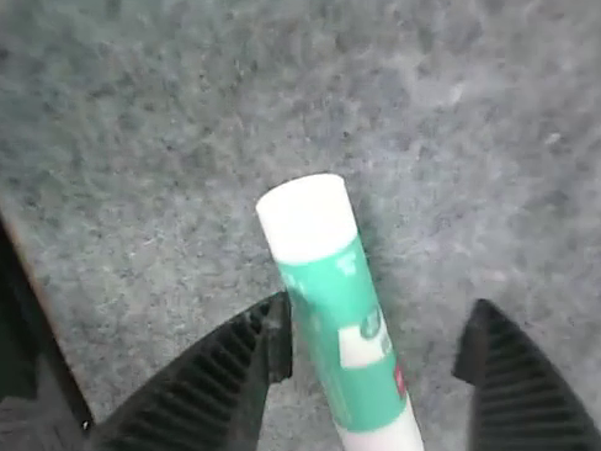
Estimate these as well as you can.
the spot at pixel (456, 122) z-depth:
5.6 inches
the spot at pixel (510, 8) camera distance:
5.0 inches
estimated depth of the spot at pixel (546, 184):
5.7 inches
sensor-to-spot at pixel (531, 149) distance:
5.6 inches
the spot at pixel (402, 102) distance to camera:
5.6 inches
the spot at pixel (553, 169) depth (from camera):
5.6 inches
